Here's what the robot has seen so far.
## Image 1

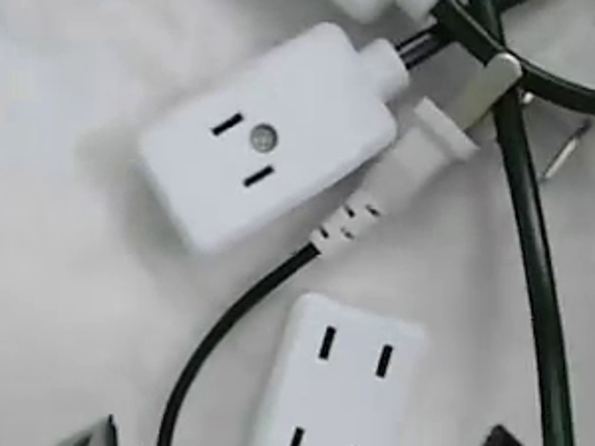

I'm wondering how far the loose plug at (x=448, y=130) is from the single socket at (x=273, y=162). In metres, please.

0.035 m.

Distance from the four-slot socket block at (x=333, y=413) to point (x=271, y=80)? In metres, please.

0.075 m.

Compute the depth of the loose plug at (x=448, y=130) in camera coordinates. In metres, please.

0.185 m.

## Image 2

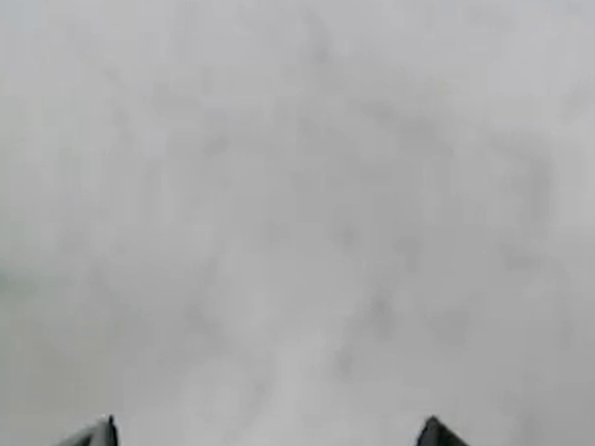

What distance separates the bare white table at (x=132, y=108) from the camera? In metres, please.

0.192 m.

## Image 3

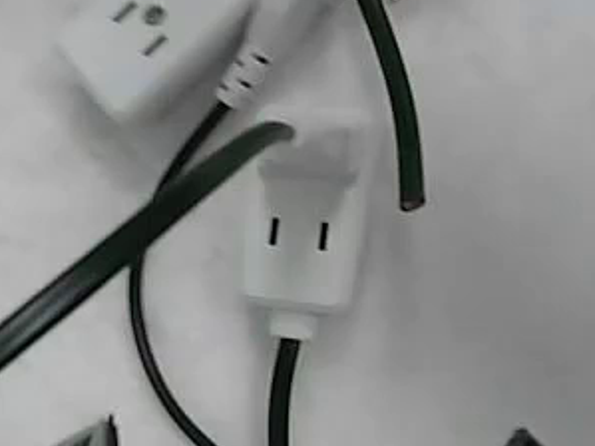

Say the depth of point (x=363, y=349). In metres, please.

0.231 m.

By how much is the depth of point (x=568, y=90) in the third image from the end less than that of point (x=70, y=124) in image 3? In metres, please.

0.056 m.

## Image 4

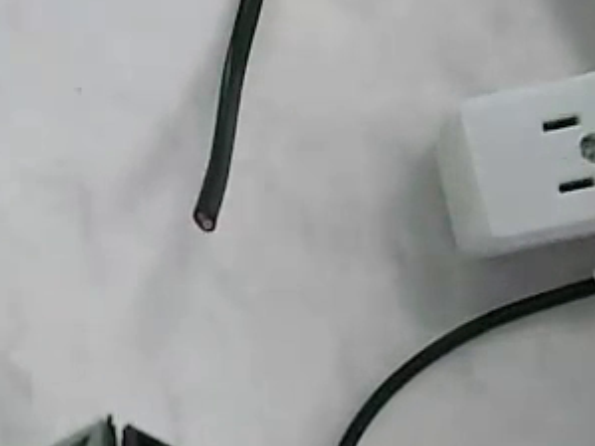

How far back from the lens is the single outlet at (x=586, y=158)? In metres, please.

0.178 m.

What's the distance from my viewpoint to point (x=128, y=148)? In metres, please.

0.200 m.

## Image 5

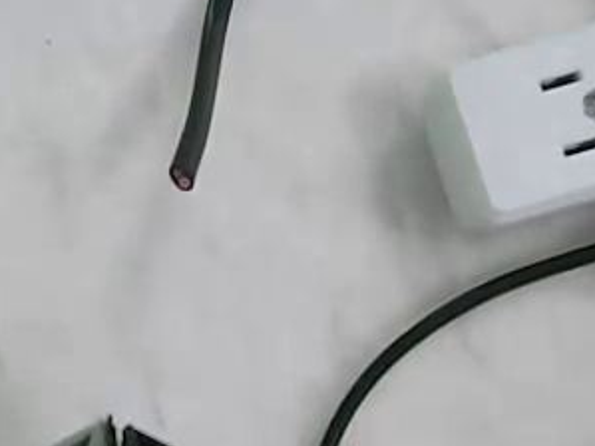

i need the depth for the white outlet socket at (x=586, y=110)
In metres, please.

0.163 m.

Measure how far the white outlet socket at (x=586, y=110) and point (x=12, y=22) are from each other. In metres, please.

0.114 m.

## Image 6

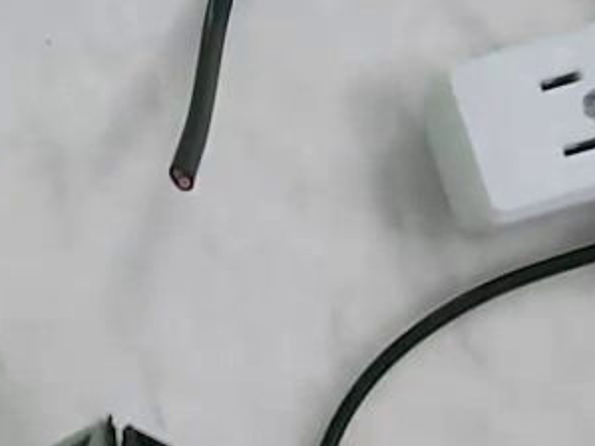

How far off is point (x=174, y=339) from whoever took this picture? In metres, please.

0.176 m.

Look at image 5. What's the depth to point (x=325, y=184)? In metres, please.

0.181 m.

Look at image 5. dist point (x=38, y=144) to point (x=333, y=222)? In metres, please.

0.063 m.

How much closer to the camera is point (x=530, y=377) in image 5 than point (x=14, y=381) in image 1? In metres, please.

0.030 m.

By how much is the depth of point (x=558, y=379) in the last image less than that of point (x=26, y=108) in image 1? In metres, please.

0.029 m.

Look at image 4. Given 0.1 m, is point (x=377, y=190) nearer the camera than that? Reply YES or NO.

NO.

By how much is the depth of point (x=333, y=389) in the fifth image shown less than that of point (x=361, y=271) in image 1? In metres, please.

0.030 m.

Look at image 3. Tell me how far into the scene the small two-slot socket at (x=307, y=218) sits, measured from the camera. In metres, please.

0.234 m.

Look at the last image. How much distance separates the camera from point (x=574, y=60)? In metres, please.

0.164 m.

